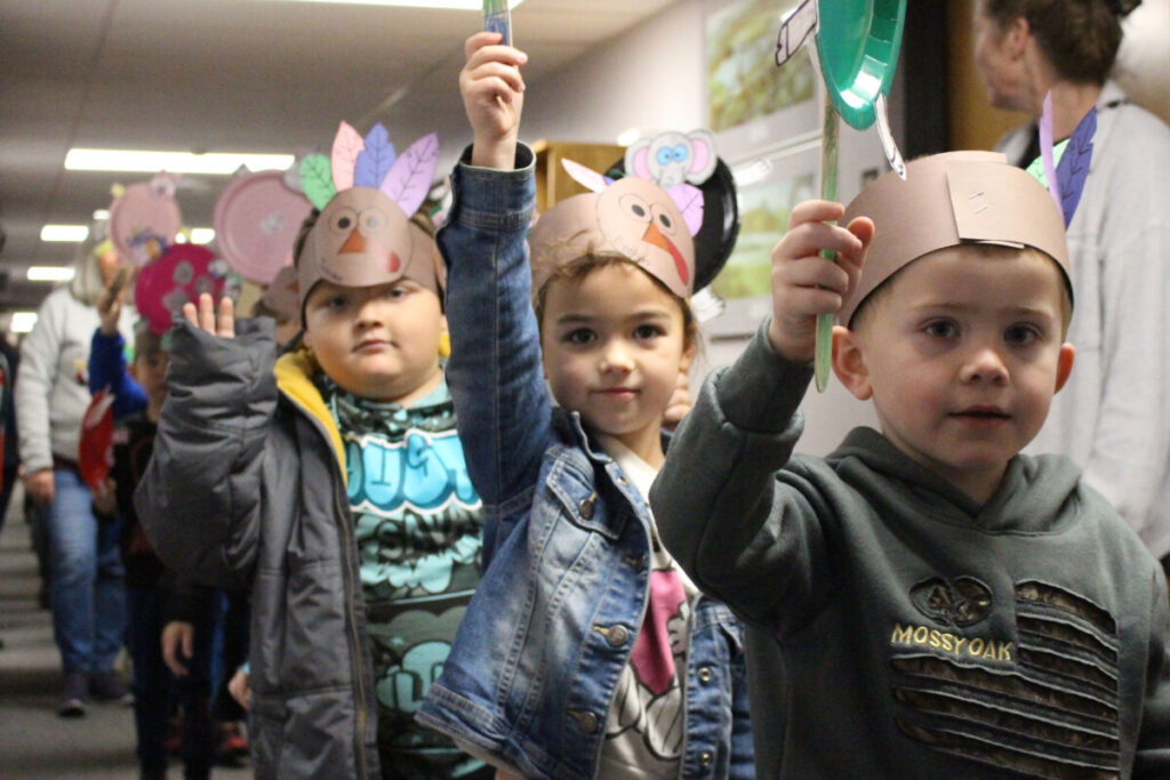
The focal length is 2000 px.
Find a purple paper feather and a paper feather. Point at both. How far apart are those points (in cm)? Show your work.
Purple paper feather: at (1075, 165), depth ≈ 159.7 cm
Paper feather: at (1049, 154), depth ≈ 158.7 cm
Difference in the image plane ≈ 2.5 cm
Depth difference = 159.7 − 158.7 = 1.0 cm
Total distance = √(difference in the image plane² + depth difference²) = √(2.5² + 1.0²) = 2.7 cm
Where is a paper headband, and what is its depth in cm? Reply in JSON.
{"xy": [953, 215], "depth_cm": 149.3}
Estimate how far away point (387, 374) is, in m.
2.22
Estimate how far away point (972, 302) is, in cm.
148.0
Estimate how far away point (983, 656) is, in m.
1.47
